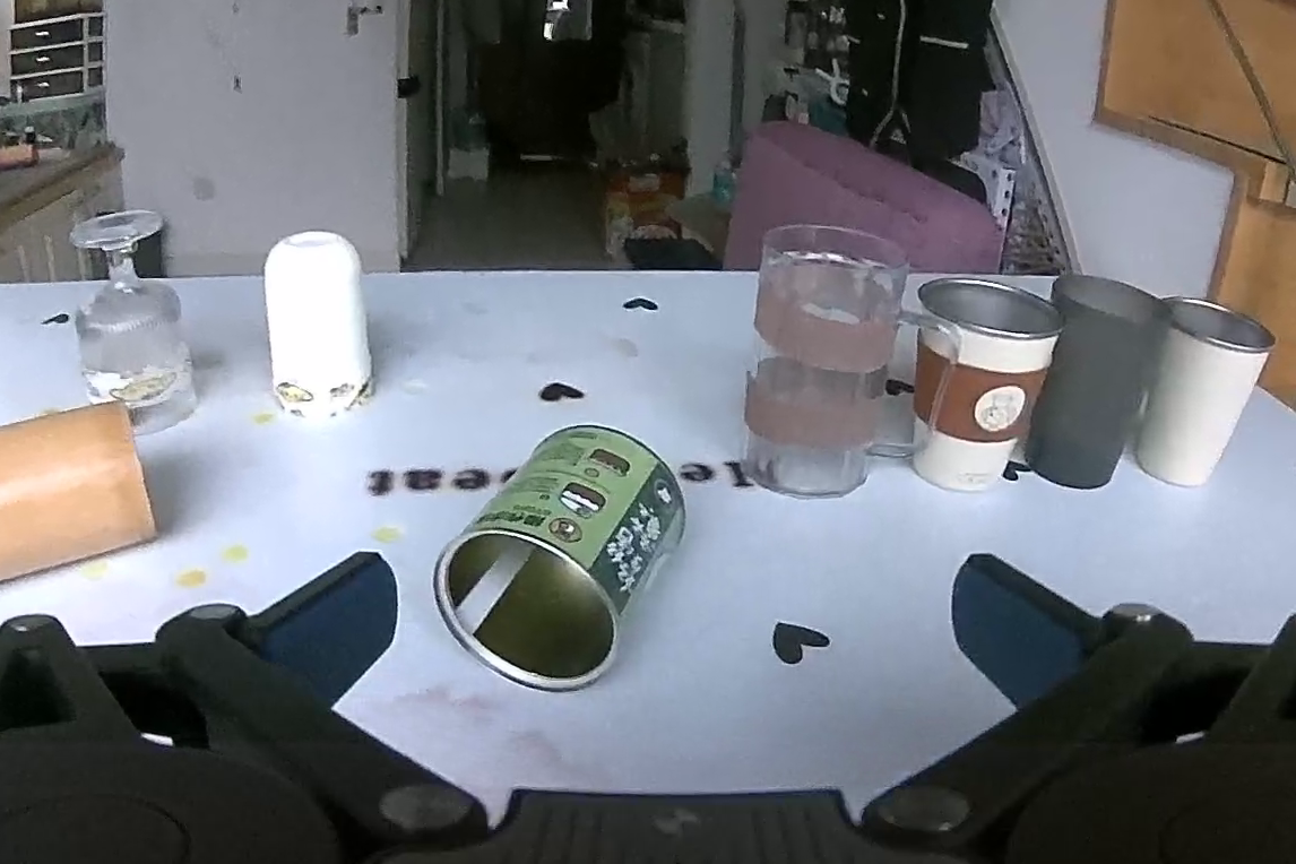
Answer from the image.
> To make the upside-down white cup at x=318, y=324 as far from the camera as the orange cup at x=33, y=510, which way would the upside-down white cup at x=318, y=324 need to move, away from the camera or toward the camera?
toward the camera
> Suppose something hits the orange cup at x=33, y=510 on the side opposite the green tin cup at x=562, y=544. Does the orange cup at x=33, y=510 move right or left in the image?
right
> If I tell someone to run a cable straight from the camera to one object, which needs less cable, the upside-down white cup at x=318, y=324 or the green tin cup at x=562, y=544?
the green tin cup
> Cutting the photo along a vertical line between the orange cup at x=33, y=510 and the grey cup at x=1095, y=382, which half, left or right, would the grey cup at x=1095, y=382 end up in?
right
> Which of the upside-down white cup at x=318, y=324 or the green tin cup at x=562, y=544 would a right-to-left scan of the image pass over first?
the green tin cup
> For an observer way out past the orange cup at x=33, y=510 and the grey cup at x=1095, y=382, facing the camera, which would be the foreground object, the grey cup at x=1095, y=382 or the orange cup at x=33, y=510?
the grey cup
